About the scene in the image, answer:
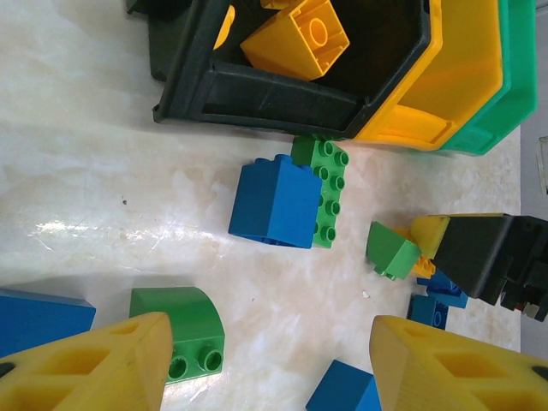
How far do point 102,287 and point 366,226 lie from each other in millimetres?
194

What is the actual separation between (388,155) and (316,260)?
0.12 m

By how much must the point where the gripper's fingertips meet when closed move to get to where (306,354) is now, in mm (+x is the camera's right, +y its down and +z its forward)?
(24, 61, 125)

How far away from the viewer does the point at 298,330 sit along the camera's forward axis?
0.21m

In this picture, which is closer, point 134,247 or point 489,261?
point 134,247

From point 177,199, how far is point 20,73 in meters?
0.08

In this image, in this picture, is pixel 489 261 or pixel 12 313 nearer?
pixel 12 313

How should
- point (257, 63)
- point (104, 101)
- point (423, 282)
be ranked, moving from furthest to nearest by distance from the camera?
point (423, 282)
point (257, 63)
point (104, 101)

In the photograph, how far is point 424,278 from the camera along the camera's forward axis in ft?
1.03

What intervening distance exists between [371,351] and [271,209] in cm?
8.1

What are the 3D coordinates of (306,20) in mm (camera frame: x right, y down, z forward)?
(18, -90, 160)

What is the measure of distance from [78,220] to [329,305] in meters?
0.17

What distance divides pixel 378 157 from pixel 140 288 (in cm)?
21.2

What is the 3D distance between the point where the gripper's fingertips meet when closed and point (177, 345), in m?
0.05

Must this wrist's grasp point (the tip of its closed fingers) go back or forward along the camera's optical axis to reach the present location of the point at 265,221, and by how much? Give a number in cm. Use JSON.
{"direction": "forward", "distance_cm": 6.6}

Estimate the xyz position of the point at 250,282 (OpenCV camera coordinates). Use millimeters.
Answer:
(-10, 42, 189)

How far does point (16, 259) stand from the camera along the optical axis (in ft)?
0.39

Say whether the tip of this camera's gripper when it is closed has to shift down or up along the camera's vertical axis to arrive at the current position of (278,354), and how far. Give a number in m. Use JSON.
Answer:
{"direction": "down", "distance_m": 0.054}

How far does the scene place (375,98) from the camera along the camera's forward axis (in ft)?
0.58

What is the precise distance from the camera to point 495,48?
9.57 inches

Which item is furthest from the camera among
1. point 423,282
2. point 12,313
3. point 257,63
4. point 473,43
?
point 423,282

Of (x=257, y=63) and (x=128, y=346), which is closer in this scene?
(x=128, y=346)

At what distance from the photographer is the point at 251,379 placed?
0.619ft

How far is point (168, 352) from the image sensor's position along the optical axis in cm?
9.2

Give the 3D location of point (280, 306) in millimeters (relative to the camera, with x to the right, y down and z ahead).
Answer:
(7, 60, 204)

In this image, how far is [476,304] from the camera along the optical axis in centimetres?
43.1

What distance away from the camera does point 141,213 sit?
0.15 meters
